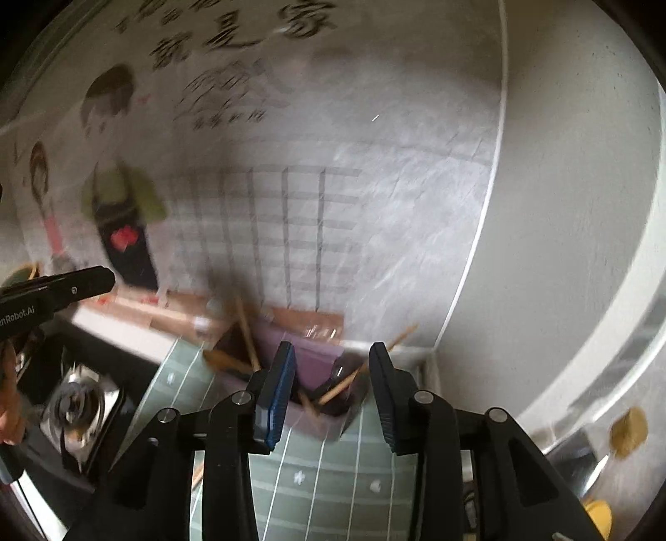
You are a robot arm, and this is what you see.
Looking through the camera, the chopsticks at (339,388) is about 28.4 cm away.
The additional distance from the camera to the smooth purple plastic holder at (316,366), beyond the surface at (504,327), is 12.7 cm.
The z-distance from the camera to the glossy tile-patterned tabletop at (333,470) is 27.3 cm.
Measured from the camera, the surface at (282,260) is 32.1 cm away.
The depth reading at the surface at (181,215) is 29.8 cm.
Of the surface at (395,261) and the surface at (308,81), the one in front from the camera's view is the surface at (308,81).
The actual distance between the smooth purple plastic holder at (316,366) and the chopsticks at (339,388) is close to 4.9 cm.
